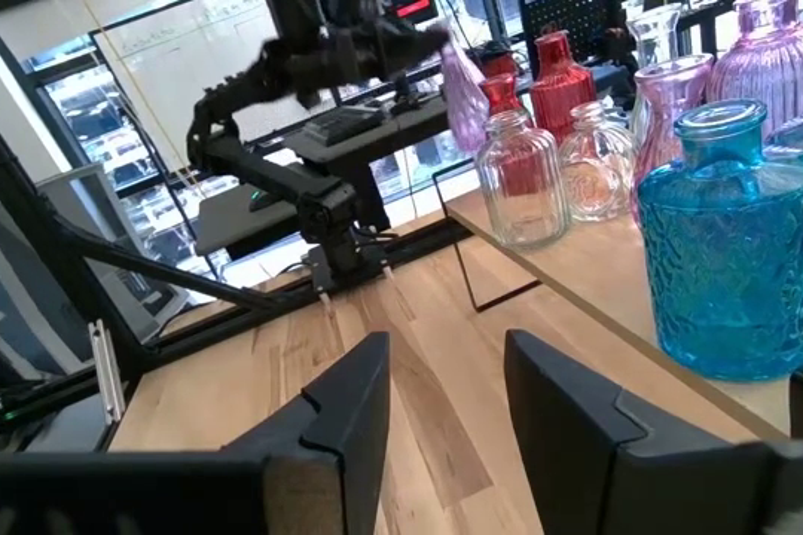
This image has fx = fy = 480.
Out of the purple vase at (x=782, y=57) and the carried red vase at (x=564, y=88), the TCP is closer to the purple vase.
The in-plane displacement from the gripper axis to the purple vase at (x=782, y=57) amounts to 7.5 inches right and 2.8 inches up.
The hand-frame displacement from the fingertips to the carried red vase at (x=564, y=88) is 5.3 inches right, 2.2 inches up and 14.8 inches forward.
